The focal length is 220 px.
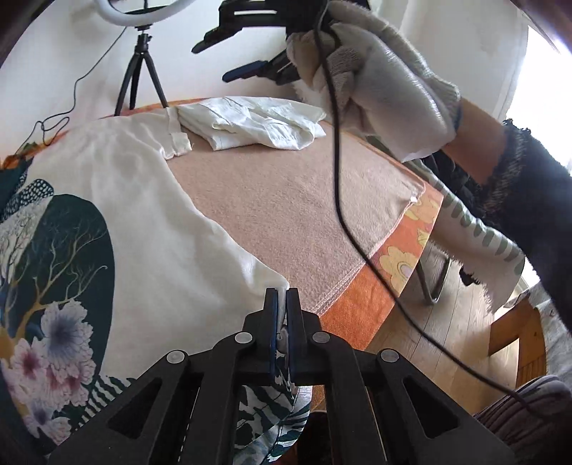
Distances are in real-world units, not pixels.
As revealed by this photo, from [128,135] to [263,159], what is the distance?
0.745ft

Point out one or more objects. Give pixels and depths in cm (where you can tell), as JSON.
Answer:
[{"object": "orange flowered cover", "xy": [393, 264], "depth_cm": 20.3}, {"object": "white T-shirt", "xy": [142, 214], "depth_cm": 16.2}, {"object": "black cable", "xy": [337, 179]}, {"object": "tan blanket", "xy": [279, 200], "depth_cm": 22.5}]

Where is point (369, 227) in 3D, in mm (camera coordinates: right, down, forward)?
(98, -11, 232)

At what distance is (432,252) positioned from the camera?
0.875 meters

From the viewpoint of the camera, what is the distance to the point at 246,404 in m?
0.091

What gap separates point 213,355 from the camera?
6.5 cm

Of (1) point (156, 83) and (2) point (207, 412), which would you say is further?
(1) point (156, 83)

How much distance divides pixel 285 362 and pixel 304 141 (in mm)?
329

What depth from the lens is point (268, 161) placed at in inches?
11.08

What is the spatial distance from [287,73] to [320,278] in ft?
0.767

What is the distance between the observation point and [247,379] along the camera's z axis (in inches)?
2.44

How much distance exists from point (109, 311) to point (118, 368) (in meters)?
0.039

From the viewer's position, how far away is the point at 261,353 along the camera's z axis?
2.75 inches

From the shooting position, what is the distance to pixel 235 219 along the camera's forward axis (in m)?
0.190

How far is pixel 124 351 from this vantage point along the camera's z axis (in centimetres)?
9.2

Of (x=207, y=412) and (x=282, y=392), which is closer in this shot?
(x=207, y=412)

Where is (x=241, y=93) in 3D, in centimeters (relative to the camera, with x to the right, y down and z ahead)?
(-13.4, -46.8, 59.7)

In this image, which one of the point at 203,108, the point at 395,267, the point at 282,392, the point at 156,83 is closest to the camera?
the point at 282,392
